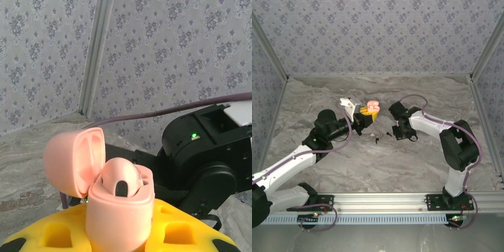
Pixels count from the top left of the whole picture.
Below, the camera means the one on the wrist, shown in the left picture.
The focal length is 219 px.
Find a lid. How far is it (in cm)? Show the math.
Location: (73, 161)
Opposite edges: (70, 131), (81, 198)
Apparent size = sqrt((81 - 70)^2 + (198 - 131)^2) = 68 px
True size ≈ 2.0 cm
Depth = focal length * true size / apparent size = 219 * 2.0 / 68 = 6.4 cm
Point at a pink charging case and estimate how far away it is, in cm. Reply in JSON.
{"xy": [117, 217], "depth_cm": 5.7}
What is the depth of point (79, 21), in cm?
70.2
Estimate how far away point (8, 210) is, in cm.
42.0
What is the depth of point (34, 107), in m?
0.70
